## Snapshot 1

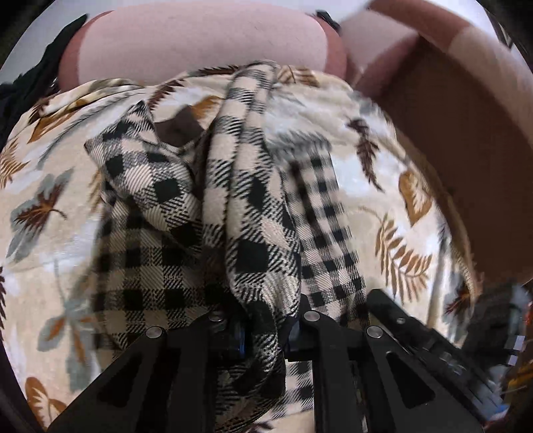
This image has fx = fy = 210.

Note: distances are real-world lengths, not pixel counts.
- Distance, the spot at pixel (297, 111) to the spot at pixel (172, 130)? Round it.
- Taking depth into account, the spot at pixel (297, 111) and the spot at pixel (172, 130) are 23 cm apart.
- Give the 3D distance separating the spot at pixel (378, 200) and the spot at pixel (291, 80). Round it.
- The real-world distance between the spot at pixel (378, 200) and the spot at pixel (291, 80) is approximately 34 cm.
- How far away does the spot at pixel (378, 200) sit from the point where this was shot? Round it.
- From the look of it, the spot at pixel (378, 200) is 31 cm from the camera.
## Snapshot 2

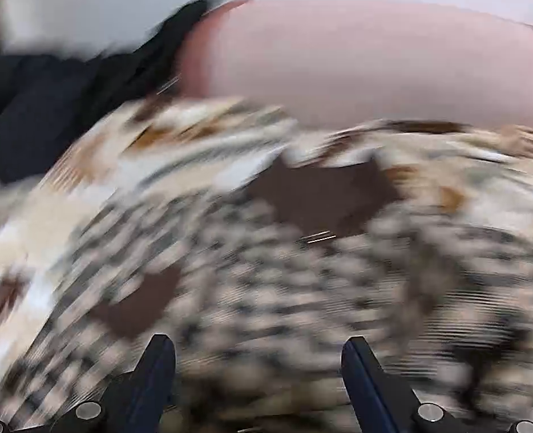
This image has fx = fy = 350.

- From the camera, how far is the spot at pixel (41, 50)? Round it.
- The depth at the spot at pixel (41, 50) is 57 cm.
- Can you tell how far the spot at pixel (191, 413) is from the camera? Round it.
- The spot at pixel (191, 413) appears at a camera distance of 20 cm.
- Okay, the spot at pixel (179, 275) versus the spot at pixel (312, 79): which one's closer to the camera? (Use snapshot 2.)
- Checking the spot at pixel (179, 275) against the spot at pixel (312, 79), the one with less depth is the spot at pixel (179, 275).
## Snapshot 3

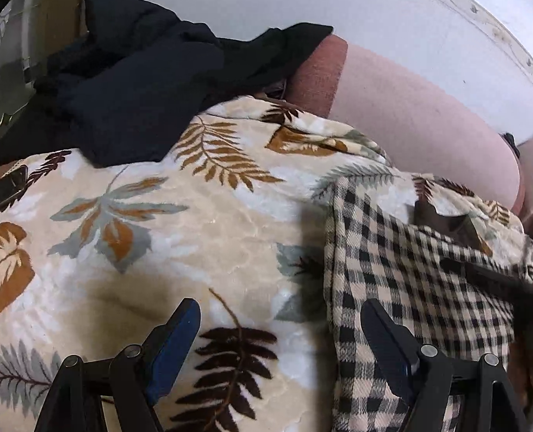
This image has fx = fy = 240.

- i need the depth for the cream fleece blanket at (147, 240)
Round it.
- Relative to the camera, the cream fleece blanket at (147, 240) sits at a depth of 21 cm.
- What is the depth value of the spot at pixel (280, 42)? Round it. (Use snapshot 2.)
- Looking through the camera, the spot at pixel (280, 42) is about 56 cm away.
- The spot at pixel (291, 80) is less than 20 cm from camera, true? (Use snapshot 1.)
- no
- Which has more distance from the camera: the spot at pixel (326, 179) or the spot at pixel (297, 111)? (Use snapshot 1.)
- Given the spot at pixel (297, 111) and the spot at pixel (326, 179), the farther one from the lens is the spot at pixel (297, 111).
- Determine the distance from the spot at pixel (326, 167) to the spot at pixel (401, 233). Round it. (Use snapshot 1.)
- The segment joining the spot at pixel (326, 167) and the spot at pixel (401, 233) has a length of 19 cm.
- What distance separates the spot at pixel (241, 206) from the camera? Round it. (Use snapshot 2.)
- Looking through the camera, the spot at pixel (241, 206) is about 36 cm away.
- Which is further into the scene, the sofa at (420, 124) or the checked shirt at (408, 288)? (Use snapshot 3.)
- Of the sofa at (420, 124) and the checked shirt at (408, 288), the camera is farther from the sofa.
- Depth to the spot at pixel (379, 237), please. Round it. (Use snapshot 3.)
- The spot at pixel (379, 237) sits 24 cm from the camera.
